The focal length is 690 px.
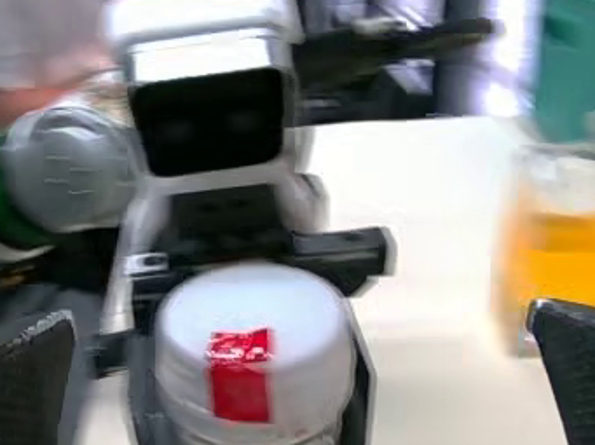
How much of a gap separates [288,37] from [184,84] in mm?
28

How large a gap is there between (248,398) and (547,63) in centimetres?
64.6

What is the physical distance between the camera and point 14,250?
0.340 metres

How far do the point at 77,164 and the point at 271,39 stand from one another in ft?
0.561

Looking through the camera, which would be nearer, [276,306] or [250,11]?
[276,306]

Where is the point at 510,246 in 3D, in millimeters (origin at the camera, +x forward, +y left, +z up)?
(405, -122, -14)

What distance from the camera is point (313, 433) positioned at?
0.121m

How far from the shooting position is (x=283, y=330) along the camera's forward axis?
11.9 cm

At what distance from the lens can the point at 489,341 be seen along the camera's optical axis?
429mm

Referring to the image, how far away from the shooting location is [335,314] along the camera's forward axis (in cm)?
12.5

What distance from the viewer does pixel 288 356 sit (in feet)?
0.368

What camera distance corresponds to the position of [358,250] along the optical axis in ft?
0.703

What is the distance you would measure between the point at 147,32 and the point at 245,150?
40 millimetres

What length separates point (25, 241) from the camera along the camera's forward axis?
0.335 meters

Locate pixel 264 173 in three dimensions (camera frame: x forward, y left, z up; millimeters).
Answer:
(190, 9, 13)

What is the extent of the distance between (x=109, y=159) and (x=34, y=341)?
234 millimetres

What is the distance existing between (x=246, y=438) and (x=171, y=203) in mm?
97

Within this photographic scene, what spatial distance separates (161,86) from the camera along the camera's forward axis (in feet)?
0.556

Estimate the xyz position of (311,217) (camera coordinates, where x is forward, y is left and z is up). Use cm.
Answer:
(22.0, -0.4, 0.2)
